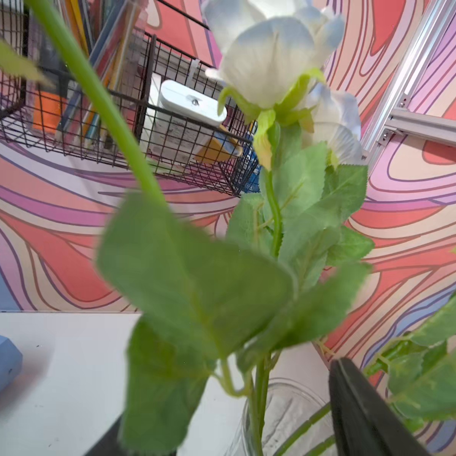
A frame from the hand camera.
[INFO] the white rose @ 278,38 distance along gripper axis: 7.7cm
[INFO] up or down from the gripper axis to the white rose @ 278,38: up
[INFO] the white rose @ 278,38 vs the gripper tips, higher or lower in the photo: higher
